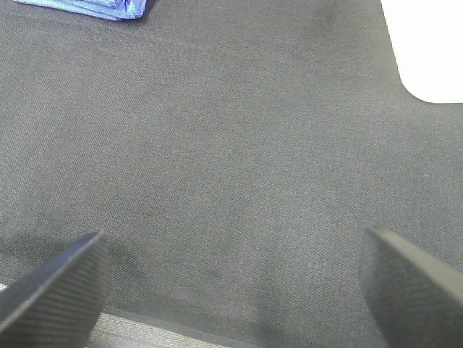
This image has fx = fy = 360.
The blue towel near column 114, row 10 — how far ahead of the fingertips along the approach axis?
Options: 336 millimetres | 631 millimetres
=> 336 millimetres
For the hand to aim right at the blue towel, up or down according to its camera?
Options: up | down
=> up
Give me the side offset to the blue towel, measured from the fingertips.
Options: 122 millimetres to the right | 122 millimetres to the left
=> 122 millimetres to the left
